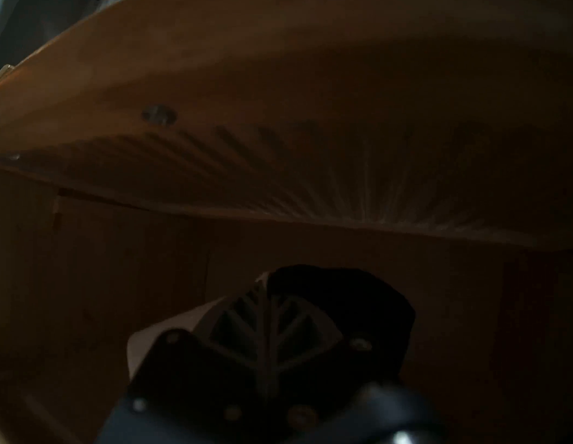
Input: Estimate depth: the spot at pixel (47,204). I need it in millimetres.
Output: 173mm
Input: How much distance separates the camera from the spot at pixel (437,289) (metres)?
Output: 0.288m
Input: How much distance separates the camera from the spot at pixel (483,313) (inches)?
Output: 10.7in
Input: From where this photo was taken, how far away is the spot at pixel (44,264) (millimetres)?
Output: 174mm
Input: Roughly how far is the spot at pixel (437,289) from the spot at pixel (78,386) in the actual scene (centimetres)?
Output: 34.6cm
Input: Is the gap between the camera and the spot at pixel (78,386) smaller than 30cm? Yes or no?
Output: Yes
